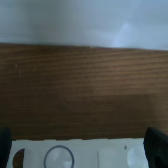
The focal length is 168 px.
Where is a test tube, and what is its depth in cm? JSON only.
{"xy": [58, 156], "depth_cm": 20.3}
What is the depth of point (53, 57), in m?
0.257
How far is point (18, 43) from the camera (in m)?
0.260
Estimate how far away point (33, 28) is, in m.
0.233
